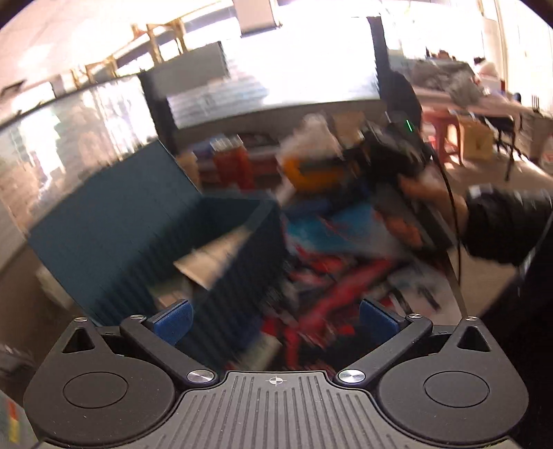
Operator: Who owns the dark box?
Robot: I can't tell from the photo who owns the dark box.
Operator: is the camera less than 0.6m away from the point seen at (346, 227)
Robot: Yes.
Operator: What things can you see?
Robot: I can see an open dark box with pale items inside, two black gripper fingers, a patterned surface, a person's hand and arm, a red stool and bright windows.
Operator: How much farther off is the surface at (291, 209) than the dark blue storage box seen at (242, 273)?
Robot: Roughly 0.197m.
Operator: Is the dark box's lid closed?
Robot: No, the dark box's lid is open.
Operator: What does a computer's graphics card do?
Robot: It renders images for display.
